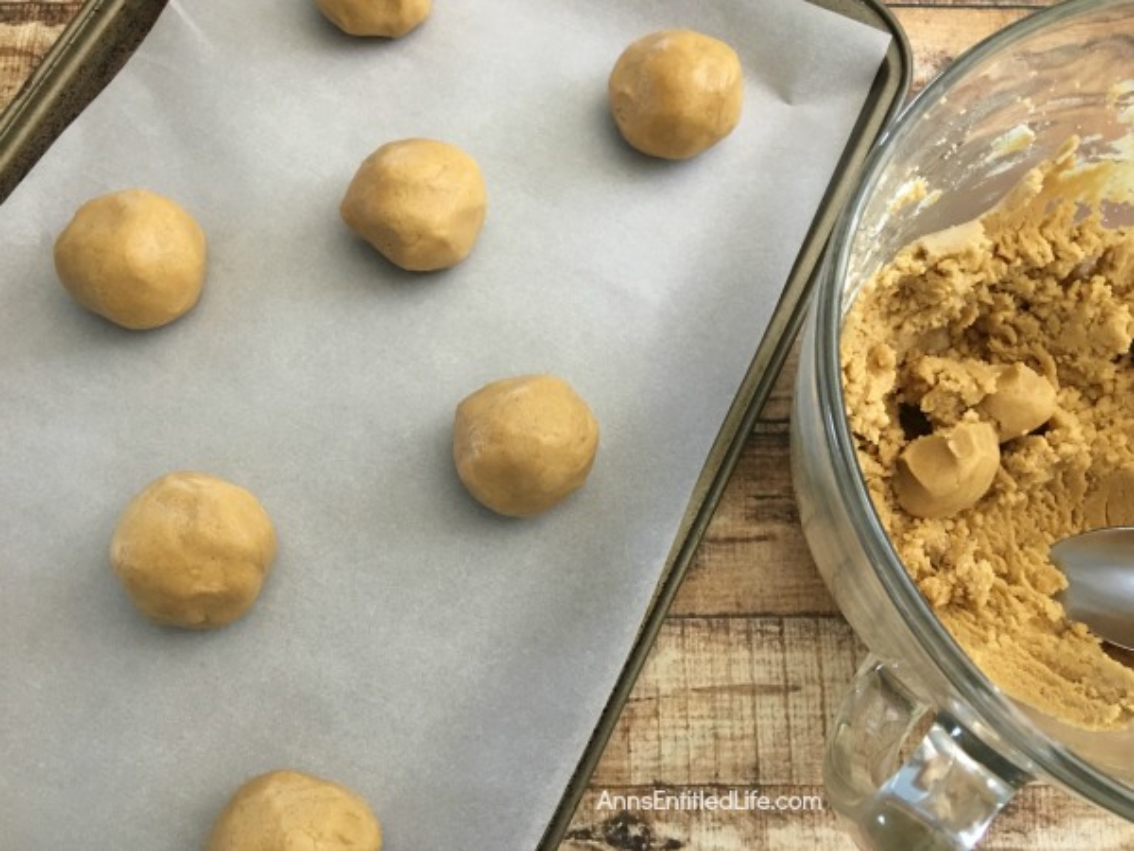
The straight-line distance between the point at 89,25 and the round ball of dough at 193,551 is 14.2 cm.
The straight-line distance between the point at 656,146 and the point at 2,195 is 16.1 cm.
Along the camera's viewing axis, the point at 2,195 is 44.3 cm out.
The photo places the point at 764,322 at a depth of 43.6 cm.
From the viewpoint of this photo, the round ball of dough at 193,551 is 40.4 cm away.
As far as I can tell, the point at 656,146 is 44.4 cm from the camera.
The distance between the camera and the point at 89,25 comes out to 45.3 cm.
